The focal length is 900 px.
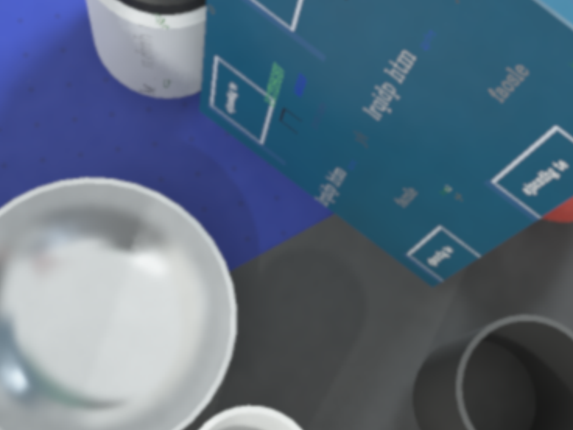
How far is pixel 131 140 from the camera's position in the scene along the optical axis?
562 millimetres

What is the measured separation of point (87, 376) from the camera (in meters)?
0.517

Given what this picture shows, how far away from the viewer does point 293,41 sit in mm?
412

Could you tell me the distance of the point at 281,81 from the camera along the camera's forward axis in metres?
0.456

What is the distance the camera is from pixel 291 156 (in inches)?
20.89

